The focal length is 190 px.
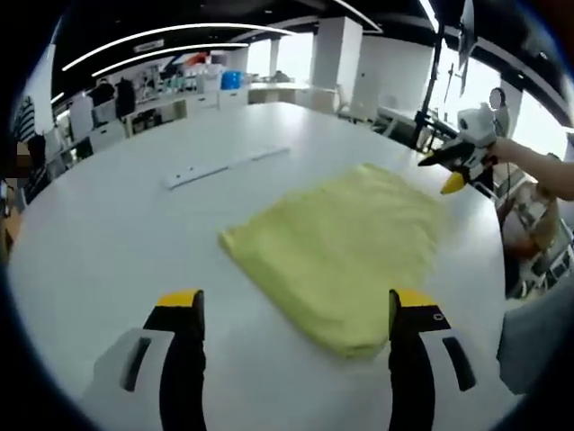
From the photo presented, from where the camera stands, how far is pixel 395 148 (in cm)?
53.9

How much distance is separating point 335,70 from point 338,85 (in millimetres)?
693

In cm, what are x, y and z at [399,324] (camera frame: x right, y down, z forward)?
(5.5, 5.4, 7.1)

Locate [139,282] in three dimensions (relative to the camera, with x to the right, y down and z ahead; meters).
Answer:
(-0.171, 0.077, 0.163)

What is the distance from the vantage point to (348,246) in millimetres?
219

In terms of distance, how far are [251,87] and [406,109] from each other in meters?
3.380

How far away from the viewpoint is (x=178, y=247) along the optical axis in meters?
0.207

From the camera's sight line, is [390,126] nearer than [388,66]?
Yes

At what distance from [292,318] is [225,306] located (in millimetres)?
64

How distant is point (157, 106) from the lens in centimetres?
147.3

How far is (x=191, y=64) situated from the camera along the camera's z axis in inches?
141.10

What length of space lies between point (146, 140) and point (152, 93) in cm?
513.7

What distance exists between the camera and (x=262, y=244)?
0.712 ft

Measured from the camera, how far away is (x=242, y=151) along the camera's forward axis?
0.418 meters

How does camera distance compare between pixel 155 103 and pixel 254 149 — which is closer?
pixel 254 149

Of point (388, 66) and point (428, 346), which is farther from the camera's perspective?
point (388, 66)

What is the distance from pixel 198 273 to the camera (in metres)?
0.184
